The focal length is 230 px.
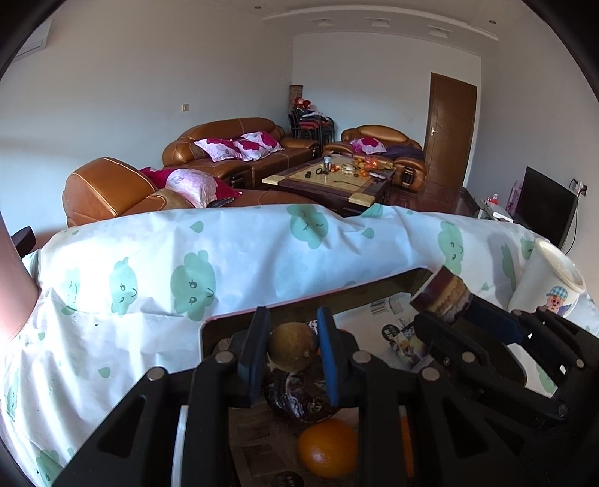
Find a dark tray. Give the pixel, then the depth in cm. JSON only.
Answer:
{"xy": [307, 304], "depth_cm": 16.1}

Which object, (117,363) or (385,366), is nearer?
(385,366)

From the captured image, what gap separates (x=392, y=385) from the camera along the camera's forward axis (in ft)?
0.20

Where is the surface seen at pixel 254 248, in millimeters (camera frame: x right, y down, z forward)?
(-35, -7, 207)

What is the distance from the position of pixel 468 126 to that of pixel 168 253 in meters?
4.58

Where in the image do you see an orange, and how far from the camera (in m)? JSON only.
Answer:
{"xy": [328, 446], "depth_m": 0.087}

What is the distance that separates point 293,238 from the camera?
21.2 centimetres

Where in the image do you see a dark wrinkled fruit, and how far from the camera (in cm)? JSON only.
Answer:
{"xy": [300, 397], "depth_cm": 10.0}

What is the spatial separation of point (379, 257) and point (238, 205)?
1.23 metres

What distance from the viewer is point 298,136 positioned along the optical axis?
3594mm

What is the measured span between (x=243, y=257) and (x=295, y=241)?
4.9 centimetres

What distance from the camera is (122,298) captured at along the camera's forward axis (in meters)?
0.19

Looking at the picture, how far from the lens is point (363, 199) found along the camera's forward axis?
130.4cm

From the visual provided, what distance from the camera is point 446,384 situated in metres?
0.06

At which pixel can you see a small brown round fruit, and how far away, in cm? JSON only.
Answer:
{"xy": [292, 347], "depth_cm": 9.7}

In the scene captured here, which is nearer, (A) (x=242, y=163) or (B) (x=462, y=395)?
(B) (x=462, y=395)

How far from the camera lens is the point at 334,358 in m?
0.08

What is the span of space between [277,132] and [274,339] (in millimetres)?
3711

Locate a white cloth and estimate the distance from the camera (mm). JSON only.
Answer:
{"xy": [187, 270], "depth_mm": 200}

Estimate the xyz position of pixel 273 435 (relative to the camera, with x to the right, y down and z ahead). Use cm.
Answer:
(-1.2, 11.4, 11.3)

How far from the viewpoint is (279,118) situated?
3620 millimetres

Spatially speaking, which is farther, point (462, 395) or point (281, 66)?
point (281, 66)
